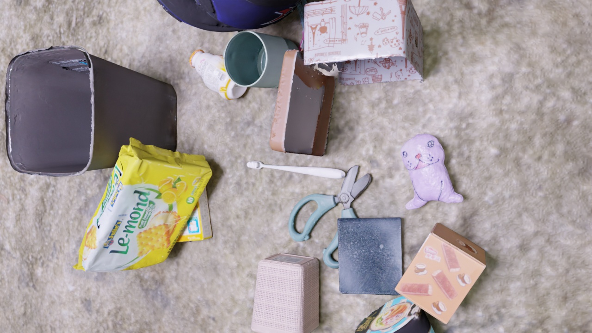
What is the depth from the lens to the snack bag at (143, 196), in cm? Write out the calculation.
Edges: (166, 149), (113, 271)
Actual size parallel to the image plane ≈ 22.4 cm
Size in pixels = √((166 − 113)² + (271 − 149)²) = 133 px
Focal length ≈ 420 px
Distance = focal length × actual size / size in pixels = 420 × 22.4 / 133 = 70.7 cm
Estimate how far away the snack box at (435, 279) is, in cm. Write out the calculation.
Edges: (467, 238), (421, 308)
Actual size parallel to the image plane ≈ 11.5 cm
Size in pixels = √((467 − 421)² + (308 − 238)²) = 84 px
Distance = focal length × actual size / size in pixels = 420 × 11.5 / 84 = 57.5 cm
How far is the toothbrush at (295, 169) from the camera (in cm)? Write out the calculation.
Edges: (246, 164), (345, 174)
Actual size parallel to the image plane ≈ 16.5 cm
Size in pixels = √((345 − 246)² + (174 − 164)²) = 100 px
Distance = focal length × actual size / size in pixels = 420 × 16.5 / 100 = 69.3 cm
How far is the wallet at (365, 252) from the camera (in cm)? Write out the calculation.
Edges: (369, 218), (369, 294)
Actual size parallel to the image plane ≈ 11.6 cm
Size in pixels = 294 − 218 = 76 px
Distance = focal length × actual size / size in pixels = 420 × 11.6 / 76 = 64.1 cm
